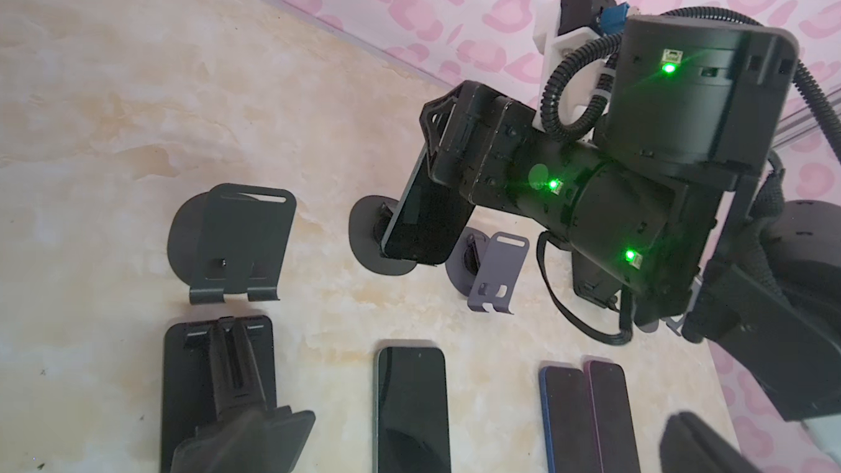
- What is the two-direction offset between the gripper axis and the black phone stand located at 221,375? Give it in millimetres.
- left: 149 millimeters, down: 121 millimeters
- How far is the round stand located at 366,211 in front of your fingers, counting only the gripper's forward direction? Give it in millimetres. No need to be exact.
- 320 millimeters
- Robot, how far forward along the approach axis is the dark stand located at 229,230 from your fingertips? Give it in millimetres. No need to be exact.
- 191 millimeters
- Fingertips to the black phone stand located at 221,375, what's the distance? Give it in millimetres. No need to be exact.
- 231 millimeters
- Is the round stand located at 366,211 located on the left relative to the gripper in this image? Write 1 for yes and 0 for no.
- 1
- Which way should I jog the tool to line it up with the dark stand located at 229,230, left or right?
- left
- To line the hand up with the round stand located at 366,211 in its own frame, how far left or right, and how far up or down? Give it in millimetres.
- left: 97 millimeters, down: 118 millimeters
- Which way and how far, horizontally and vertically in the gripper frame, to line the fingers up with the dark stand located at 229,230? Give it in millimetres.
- left: 160 millimeters, down: 61 millimeters
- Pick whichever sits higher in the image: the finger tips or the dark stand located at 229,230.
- the dark stand located at 229,230
